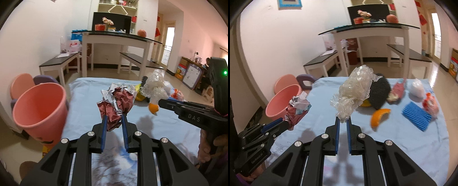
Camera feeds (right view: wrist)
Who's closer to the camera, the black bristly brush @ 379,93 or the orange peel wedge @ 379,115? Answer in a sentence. Weighing the black bristly brush @ 379,93 against the orange peel wedge @ 379,115 for camera distance, the nearer is the orange peel wedge.
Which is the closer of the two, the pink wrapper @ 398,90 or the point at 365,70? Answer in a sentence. Between the pink wrapper @ 398,90 and the point at 365,70, the one that comes first in depth is the point at 365,70.
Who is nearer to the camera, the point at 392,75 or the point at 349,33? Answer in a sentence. Of the point at 392,75 and the point at 349,33, nearest the camera position is the point at 349,33.
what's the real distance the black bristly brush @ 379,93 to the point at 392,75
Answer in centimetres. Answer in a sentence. The point at 392,75 lies at a distance from the black bristly brush @ 379,93 of about 126.1 cm.
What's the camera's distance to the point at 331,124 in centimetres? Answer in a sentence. From where the picture was taken, the point at 331,124 is about 23.3 cm away.
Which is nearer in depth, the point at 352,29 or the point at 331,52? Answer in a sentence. Of the point at 352,29 and the point at 331,52, nearest the camera position is the point at 352,29.
